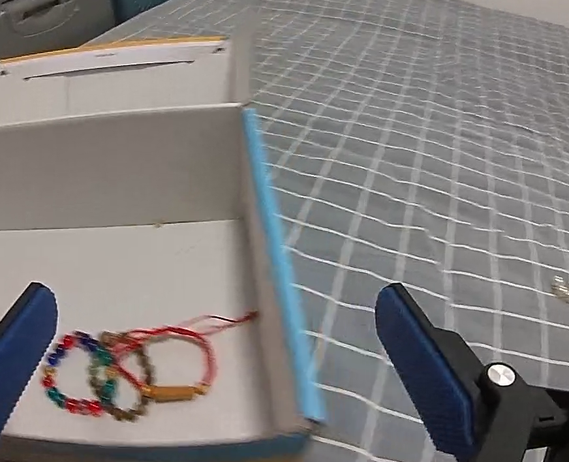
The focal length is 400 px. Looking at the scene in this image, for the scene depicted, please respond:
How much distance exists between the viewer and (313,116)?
546 mm

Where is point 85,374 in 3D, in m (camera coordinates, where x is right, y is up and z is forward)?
(-0.140, -0.110, 0.255)

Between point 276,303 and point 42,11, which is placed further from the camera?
point 42,11

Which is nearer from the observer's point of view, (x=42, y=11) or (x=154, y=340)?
(x=154, y=340)

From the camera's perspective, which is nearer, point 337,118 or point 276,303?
point 276,303

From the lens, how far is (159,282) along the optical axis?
320 mm

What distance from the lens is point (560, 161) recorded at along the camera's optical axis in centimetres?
51.7

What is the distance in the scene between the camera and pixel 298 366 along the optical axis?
0.535 feet

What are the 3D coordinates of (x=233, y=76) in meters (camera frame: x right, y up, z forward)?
(-0.064, 0.203, 0.499)

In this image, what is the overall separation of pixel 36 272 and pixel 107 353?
121 mm

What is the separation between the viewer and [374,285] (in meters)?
0.334

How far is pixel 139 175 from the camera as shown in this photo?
31.9cm

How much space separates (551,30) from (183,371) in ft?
4.048

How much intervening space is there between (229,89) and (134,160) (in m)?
0.239

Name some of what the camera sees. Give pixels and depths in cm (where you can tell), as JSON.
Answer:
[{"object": "multicoloured bracelets", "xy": [132, 374]}, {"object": "box", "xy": [79, 158], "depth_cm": 29.5}, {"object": "grey checked bedspread", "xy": [471, 178], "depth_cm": 46.3}]

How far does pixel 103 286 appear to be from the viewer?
1.020 feet

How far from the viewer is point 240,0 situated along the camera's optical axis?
0.942 metres

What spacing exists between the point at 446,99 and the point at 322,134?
276 millimetres
